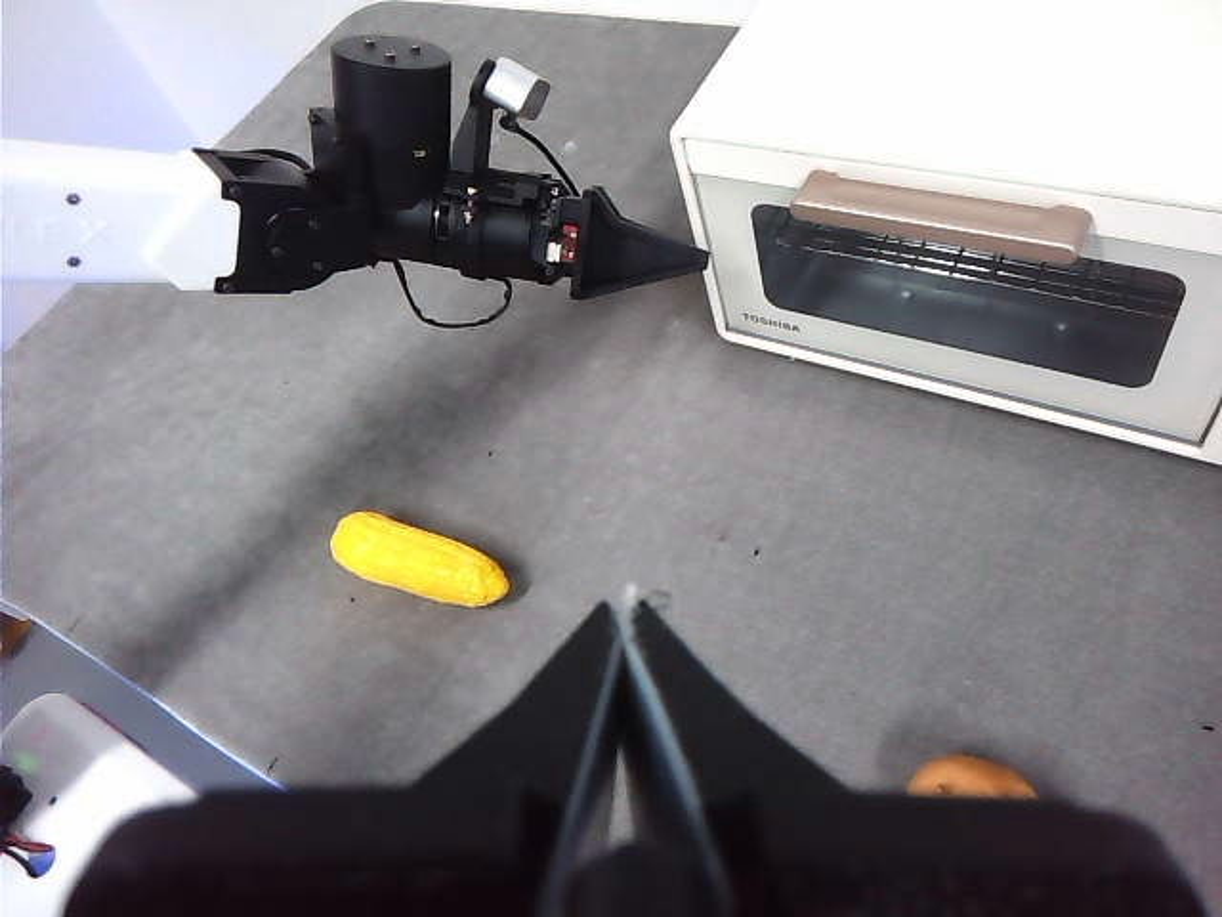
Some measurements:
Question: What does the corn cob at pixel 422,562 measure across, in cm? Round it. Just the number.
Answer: 4

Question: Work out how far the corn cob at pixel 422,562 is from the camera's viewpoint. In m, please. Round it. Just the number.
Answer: 0.55

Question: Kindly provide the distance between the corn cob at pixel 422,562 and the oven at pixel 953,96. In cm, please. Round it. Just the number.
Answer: 40

